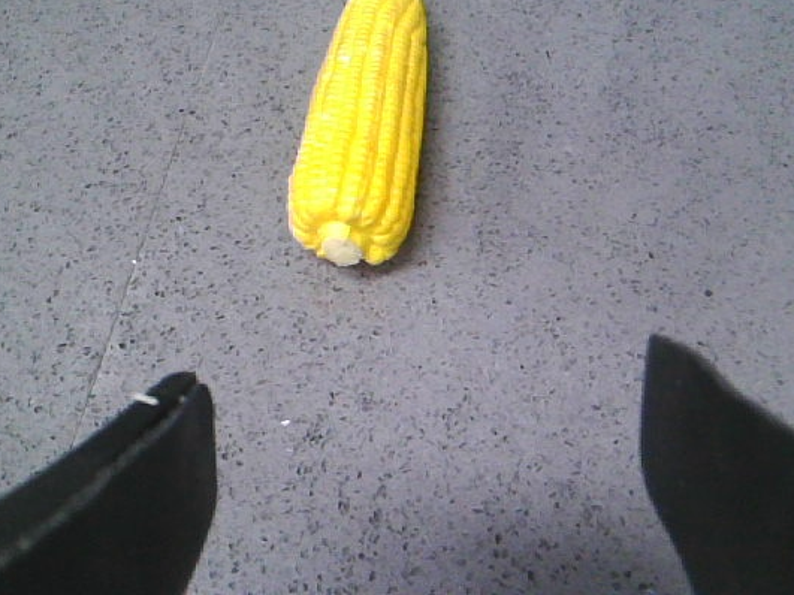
Tell the distance of the fingers tips to the corn seen at (358, 154). No need to be exact.
Answer:
18 centimeters
